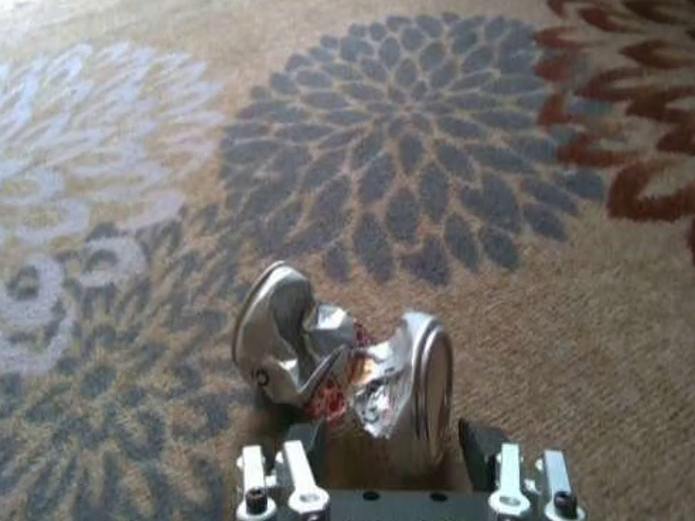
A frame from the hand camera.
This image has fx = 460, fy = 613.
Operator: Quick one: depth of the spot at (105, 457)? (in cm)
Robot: about 25.1 centimetres
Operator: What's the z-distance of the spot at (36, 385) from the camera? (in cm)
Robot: about 29.1 centimetres
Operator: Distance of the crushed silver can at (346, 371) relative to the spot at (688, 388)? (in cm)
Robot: about 16.9 centimetres
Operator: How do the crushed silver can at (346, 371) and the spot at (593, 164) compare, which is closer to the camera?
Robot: the crushed silver can at (346, 371)
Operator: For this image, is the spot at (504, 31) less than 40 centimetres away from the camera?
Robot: nope
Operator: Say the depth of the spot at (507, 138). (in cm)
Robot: about 36.7 centimetres
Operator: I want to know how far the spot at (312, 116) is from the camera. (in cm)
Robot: about 44.2 centimetres
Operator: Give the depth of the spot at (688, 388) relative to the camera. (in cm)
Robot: about 21.5 centimetres
